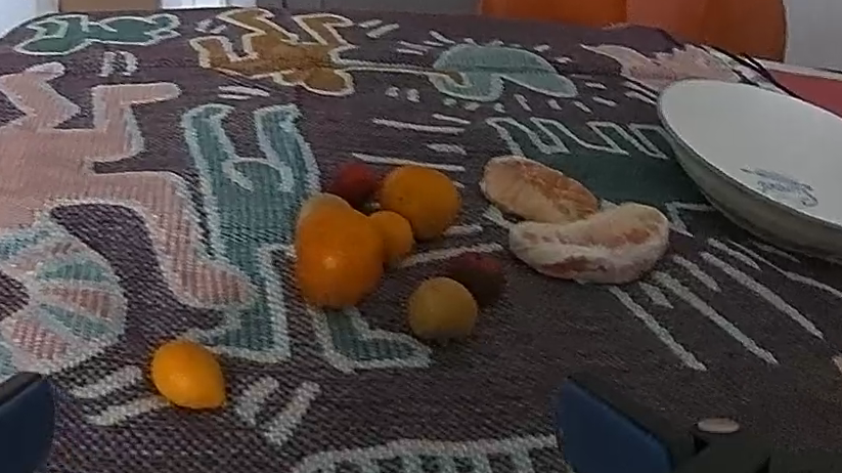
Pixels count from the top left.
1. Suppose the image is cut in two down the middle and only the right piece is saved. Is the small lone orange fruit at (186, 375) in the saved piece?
no
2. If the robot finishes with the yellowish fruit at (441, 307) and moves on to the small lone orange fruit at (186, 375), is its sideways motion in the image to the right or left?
left
